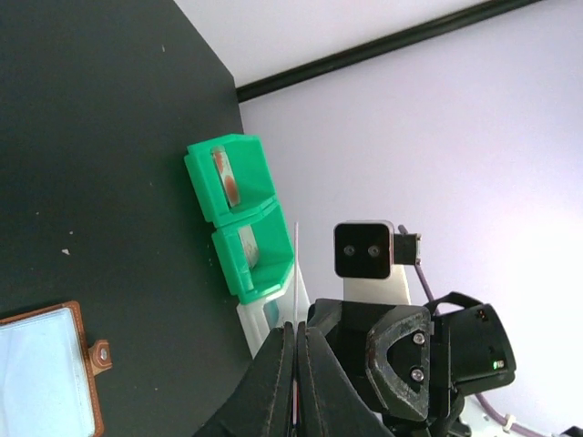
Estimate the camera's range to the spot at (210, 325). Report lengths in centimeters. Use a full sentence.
The distance between the lens and the spot at (210, 325) is 47.3 centimeters.
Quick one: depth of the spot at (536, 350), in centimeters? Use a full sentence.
The spot at (536, 350) appears at a camera distance of 68.4 centimeters.
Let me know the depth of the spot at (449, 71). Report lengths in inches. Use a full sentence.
The distance from the camera to the spot at (449, 71) is 31.4 inches.
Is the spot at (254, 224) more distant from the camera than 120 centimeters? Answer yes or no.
No
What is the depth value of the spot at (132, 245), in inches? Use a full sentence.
Seen from the camera, the spot at (132, 245) lies at a depth of 14.4 inches.
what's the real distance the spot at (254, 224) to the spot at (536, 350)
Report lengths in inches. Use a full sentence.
The distance of the spot at (254, 224) from the spot at (536, 350) is about 23.4 inches.
